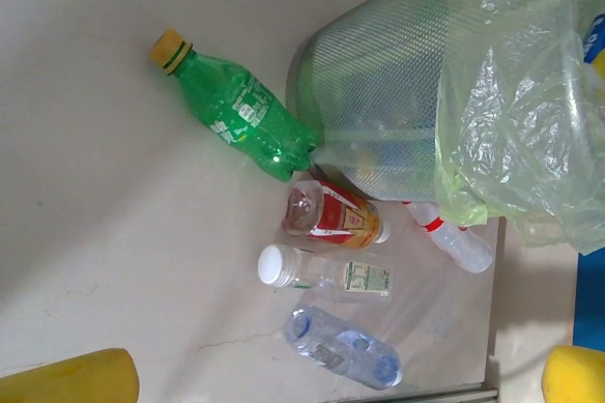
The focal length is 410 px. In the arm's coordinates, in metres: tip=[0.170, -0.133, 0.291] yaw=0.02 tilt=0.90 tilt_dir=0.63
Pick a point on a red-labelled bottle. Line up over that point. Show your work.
Red-labelled bottle: at (325, 212)
Where the gripper would land: (59, 275)
Offset right in the picture ≈ 0.210 m
Offset up in the picture ≈ 0.045 m
Picture right, in the arm's axes = (cos(yaw), sin(yaw)) = (cos(0.02), sin(0.02)) = (1.000, 0.020)
Picture up, in the arm's axes = (-sin(yaw), cos(yaw)) = (-0.020, 1.000)
Move = offset right × picture right + offset up × picture up = 0.210 × (1.000, 0.020) + 0.045 × (-0.020, 1.000) = (0.209, 0.049) m
Goal = tip + move = (0.170, -0.133) + (0.209, 0.049) = (0.379, -0.084) m
Length of the move = √(0.209² + 0.049²) = 0.215 m
Lined up to begin with (within 0.02 m)? 0.215 ≥ 0.02, so no
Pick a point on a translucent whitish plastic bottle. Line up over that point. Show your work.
Translucent whitish plastic bottle: at (325, 339)
Where the gripper would land: (59, 275)
Offset right in the picture ≈ 0.215 m
Offset up in the picture ≈ -0.080 m
Picture right, in the arm's axes = (cos(yaw), sin(yaw)) = (cos(0.02), sin(0.02)) = (1.000, 0.020)
Picture up, in the arm's axes = (-sin(yaw), cos(yaw)) = (-0.020, 1.000)
Move = offset right × picture right + offset up × picture up = 0.215 × (1.000, 0.020) + (-0.080) × (-0.020, 1.000) = (0.217, -0.076) m
Goal = tip + move = (0.170, -0.133) + (0.217, -0.076) = (0.387, -0.209) m
Length of the move = √(0.217² + (-0.076)²) = 0.230 m
Lined up to begin with (within 0.02 m)? 0.230 ≥ 0.02, so no
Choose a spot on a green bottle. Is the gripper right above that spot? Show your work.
Green bottle: at (229, 101)
Where the gripper would land: (59, 275)
Offset right in the picture ≈ 0.107 m
Offset up in the picture ≈ 0.135 m
Picture right, in the arm's axes = (cos(yaw), sin(yaw)) = (cos(0.02), sin(0.02)) = (1.000, 0.020)
Picture up, in the arm's axes = (-sin(yaw), cos(yaw)) = (-0.020, 1.000)
Move = offset right × picture right + offset up × picture up = 0.107 × (1.000, 0.020) + 0.135 × (-0.020, 1.000) = (0.104, 0.137) m
Goal = tip + move = (0.170, -0.133) + (0.104, 0.137) = (0.274, 0.004) m
Length of the move = √(0.104² + 0.137²) = 0.172 m
Lined up (within 0.02 m)? 0.172 ≥ 0.02, so no
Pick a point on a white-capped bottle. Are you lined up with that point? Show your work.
White-capped bottle: at (350, 280)
Where the gripper would land: (59, 275)
Offset right in the picture ≈ 0.245 m
Offset up in the picture ≈ -0.024 m
Picture right, in the arm's axes = (cos(yaw), sin(yaw)) = (cos(0.02), sin(0.02)) = (1.000, 0.020)
Picture up, in the arm's axes = (-sin(yaw), cos(yaw)) = (-0.020, 1.000)
Move = offset right × picture right + offset up × picture up = 0.245 × (1.000, 0.020) + (-0.024) × (-0.020, 1.000) = (0.245, -0.019) m
Goal = tip + move = (0.170, -0.133) + (0.245, -0.019) = (0.415, -0.152) m
Length of the move = √(0.245² + (-0.019)²) = 0.246 m
Lined up (within 0.02 m)? 0.246 ≥ 0.02, so no
